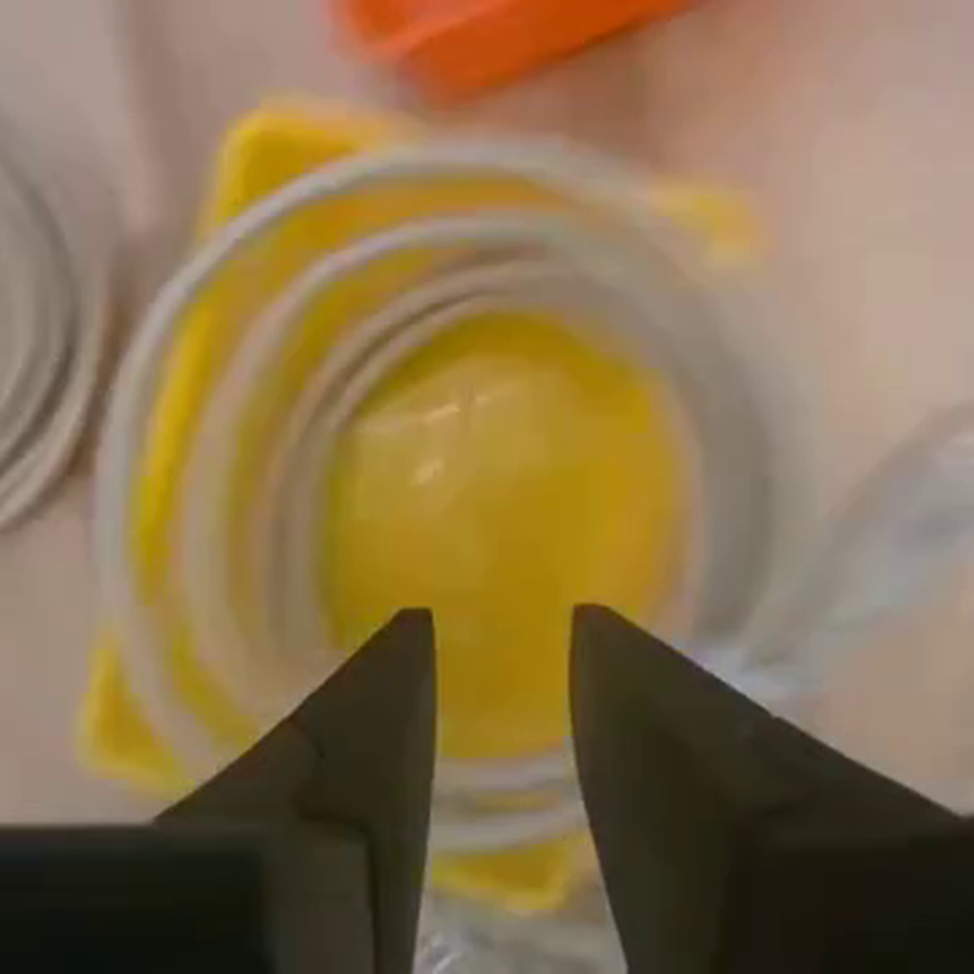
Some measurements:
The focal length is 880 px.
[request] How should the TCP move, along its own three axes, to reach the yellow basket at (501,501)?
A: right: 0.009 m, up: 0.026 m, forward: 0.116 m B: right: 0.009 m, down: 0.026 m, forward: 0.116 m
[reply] B
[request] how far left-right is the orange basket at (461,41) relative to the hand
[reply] left: 0.002 m
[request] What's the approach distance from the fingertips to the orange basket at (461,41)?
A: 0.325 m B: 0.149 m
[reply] B
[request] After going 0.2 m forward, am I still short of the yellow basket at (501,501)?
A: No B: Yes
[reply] A
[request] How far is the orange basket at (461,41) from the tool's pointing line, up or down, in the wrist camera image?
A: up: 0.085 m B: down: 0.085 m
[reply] A
